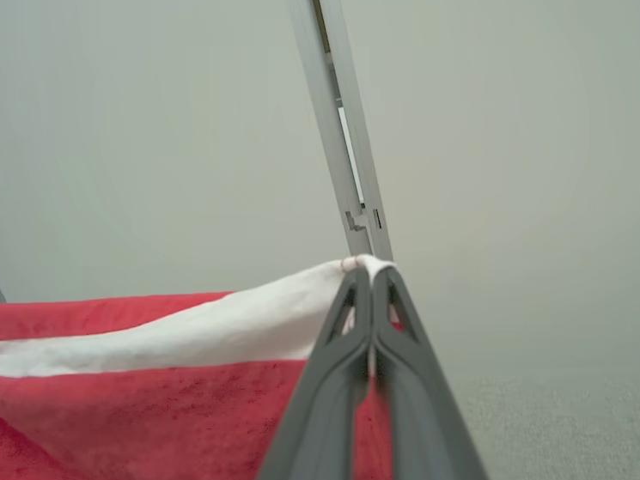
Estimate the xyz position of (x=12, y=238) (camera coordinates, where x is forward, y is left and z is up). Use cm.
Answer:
(108.6, 74.8, 0.4)

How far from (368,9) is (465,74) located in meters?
0.17

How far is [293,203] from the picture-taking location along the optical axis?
0.77m

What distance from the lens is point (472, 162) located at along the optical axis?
625 millimetres

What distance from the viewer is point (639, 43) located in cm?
49.9

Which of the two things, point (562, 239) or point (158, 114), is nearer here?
point (562, 239)

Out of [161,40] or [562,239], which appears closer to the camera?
[562,239]

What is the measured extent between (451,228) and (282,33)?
1.346ft

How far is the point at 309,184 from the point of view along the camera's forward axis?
0.75 metres

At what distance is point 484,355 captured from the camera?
2.354ft

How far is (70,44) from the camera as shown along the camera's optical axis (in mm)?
832

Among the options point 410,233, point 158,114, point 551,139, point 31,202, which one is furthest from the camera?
point 31,202

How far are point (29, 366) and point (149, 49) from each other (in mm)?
698

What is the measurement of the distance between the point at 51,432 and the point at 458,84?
59.8 cm

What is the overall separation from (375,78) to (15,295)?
42.98 inches

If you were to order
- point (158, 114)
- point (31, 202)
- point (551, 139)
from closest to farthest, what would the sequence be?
point (551, 139)
point (158, 114)
point (31, 202)

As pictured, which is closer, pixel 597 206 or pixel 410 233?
pixel 597 206

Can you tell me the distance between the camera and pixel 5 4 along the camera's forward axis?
2.810 ft

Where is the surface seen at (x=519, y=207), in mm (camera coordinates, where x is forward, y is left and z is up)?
(619, -302, 49)

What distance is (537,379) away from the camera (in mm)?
399

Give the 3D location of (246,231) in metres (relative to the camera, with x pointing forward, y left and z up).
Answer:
(0.828, 0.139, 0.015)

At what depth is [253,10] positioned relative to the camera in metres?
0.68

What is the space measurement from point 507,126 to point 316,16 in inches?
13.10
